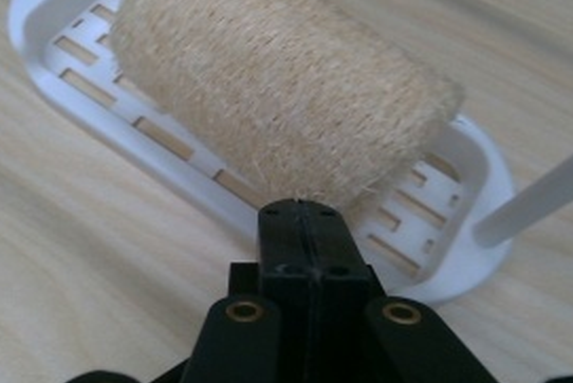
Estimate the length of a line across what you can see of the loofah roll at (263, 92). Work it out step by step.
Physical span ≈ 4.6 cm
Opposite edges: (221, 158), (322, 1)
Span in pixels = √((322 - 221)² + (158 - 1)²) = 187 px
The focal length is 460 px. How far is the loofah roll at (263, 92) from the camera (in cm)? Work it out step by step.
Distance from the camera = focal length · physical span / span in pixels = 460 · 4.6 / 187 = 11.3 cm
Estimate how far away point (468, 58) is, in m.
0.166
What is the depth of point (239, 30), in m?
0.107
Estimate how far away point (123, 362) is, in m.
0.122
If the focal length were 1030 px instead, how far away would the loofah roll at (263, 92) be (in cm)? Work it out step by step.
Distance from the camera = focal length · physical span / span in pixels = 1030 · 4.6 / 187 = 25.3 cm
